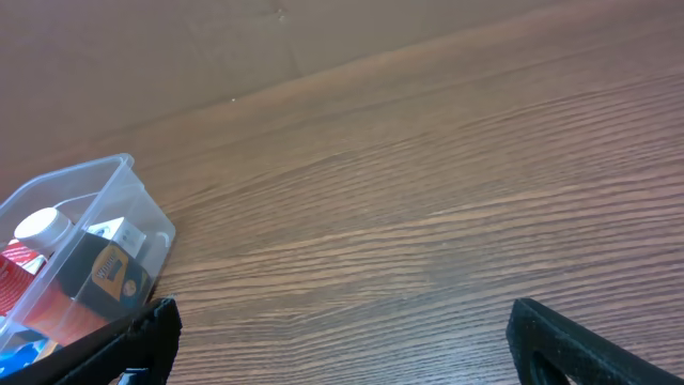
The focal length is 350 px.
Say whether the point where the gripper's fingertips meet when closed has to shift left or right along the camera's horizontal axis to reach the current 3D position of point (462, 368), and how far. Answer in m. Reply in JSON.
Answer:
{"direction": "right", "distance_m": 0.076}

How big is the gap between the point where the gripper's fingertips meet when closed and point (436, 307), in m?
0.171

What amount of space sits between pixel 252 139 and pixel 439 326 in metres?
0.361

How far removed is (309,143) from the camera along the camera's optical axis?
44.3 cm

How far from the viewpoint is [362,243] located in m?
0.303

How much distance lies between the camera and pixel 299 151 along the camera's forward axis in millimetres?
435

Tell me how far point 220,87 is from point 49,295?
0.455 m

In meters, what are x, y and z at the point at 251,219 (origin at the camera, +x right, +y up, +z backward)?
(-0.092, -0.030, -0.367)

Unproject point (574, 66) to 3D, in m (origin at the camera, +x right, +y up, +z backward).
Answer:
(0.274, 0.145, -0.400)

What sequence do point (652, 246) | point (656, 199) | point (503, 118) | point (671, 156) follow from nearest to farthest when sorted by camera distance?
point (652, 246) < point (656, 199) < point (671, 156) < point (503, 118)

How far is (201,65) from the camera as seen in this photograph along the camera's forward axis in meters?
0.594

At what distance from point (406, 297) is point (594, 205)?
0.162 m

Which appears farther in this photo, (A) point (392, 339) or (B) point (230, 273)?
(B) point (230, 273)

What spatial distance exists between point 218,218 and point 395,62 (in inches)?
13.93

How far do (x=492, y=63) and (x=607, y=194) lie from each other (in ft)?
0.833

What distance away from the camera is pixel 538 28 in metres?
0.489

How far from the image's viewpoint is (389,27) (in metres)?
0.556

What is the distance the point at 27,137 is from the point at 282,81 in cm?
52.6

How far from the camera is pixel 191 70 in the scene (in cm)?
59.8

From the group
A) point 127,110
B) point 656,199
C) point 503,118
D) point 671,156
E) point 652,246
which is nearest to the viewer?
point 652,246

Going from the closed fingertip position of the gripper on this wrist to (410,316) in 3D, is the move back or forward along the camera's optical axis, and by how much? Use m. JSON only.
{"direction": "forward", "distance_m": 0.149}

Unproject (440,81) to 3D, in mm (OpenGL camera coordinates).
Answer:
(135, 145, -459)

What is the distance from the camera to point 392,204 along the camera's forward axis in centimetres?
32.6

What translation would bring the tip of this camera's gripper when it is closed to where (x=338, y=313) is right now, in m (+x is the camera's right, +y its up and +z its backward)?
(0.000, -0.058, -0.167)

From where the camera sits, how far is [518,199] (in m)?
0.289

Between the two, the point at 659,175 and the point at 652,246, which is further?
the point at 659,175

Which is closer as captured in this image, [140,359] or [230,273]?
[140,359]
